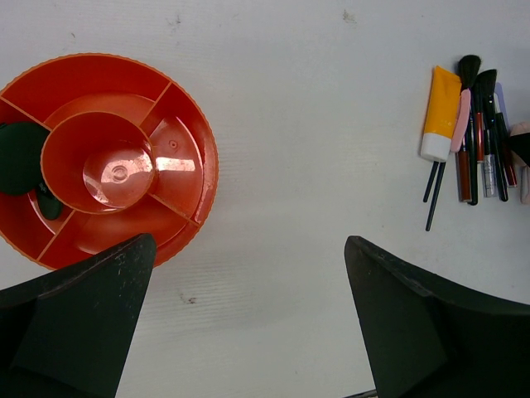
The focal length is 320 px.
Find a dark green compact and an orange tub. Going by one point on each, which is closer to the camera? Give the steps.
Dark green compact: pixel (18, 158), depth: about 20.7 cm
Orange tub: pixel (208, 166), depth: about 23.9 cm
Depths: 20.7 < 23.9
Closer to the camera: dark green compact
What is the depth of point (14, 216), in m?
0.21
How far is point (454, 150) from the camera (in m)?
0.40
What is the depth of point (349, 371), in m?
0.37
